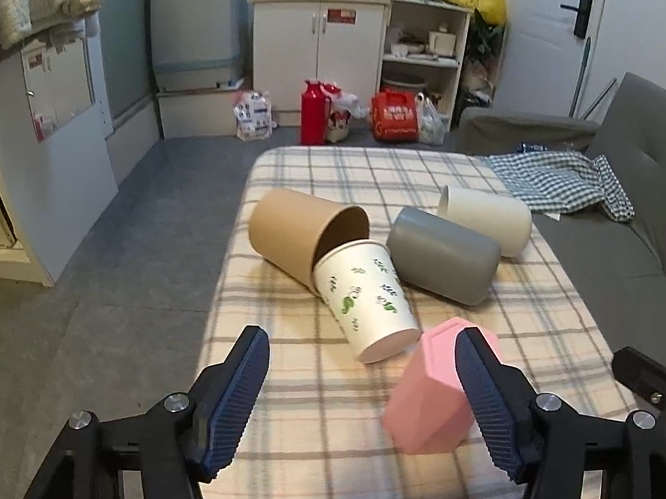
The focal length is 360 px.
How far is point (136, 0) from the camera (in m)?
1.21
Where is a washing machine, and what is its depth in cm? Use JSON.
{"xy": [200, 12], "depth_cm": 138.1}
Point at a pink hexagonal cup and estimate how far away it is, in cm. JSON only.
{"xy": [426, 415], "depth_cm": 18.8}
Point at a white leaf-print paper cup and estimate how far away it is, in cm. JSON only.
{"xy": [356, 280], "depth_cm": 26.8}
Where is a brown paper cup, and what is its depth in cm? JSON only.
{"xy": [295, 228], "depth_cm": 29.4}
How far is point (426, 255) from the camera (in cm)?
31.4
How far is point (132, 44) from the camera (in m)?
1.30
